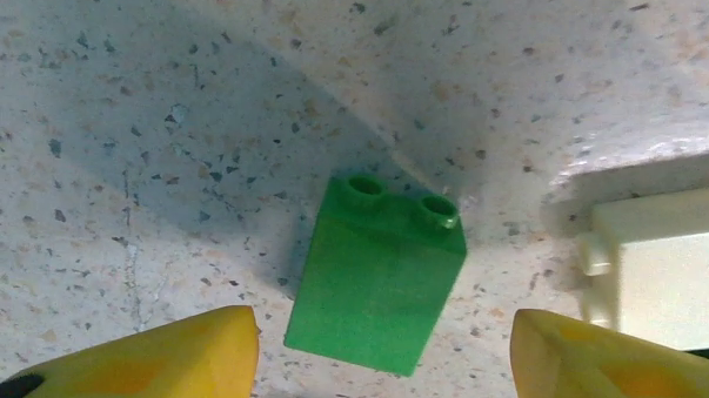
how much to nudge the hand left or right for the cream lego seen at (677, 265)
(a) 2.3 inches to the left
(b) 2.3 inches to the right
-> (b) 2.3 inches to the right
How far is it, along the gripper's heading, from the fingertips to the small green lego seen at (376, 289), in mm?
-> 7 millimetres
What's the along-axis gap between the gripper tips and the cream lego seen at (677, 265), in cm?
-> 0.5 centimetres
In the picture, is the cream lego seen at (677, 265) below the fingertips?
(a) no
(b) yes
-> (a) no
